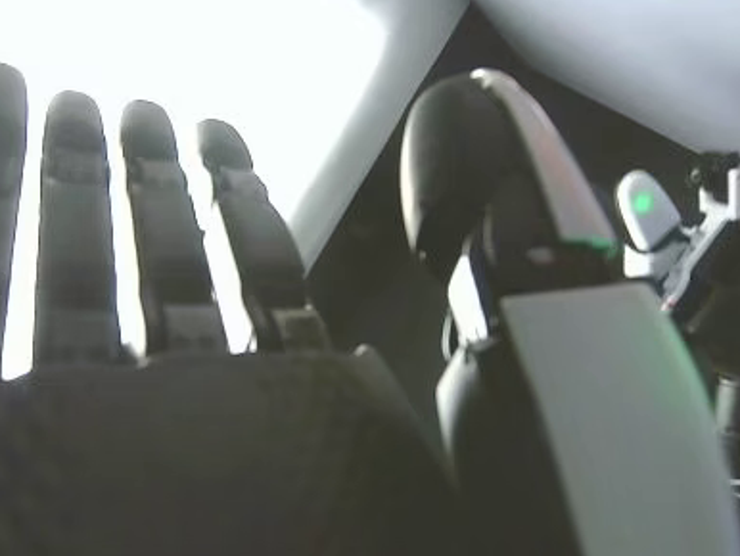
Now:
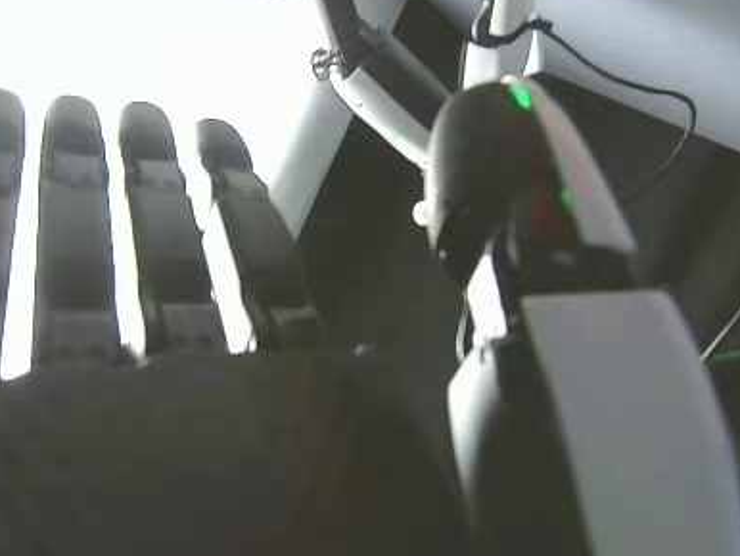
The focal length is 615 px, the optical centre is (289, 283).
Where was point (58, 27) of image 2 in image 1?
[124, 4]
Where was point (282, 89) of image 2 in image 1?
[333, 90]
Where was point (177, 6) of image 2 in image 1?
out of view
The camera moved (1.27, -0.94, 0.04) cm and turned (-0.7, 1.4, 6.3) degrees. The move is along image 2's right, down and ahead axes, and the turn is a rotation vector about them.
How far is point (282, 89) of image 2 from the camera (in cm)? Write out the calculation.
Same point in image 1: (333, 90)
Lens distortion: small
With the camera's turn undone = (333, 90) rotated by (0.7, -1.4, -6.3) degrees = (296, 79)
Shift in x = 296 - 282 = 14 px
Pixels from centre = 296 - 289 = 7 px
Depth = (focal length · move right - pixels from centre · move ahead) / shift = (615 · 1.27 - 7 · 0.04) / 14 = (781.05 - 0.28) / 14 = 780.77 / 14 = 55.8 cm
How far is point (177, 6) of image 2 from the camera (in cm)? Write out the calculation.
Same point in image 1: out of view, so can't triangulate
Depth ≈ 45.0 cm
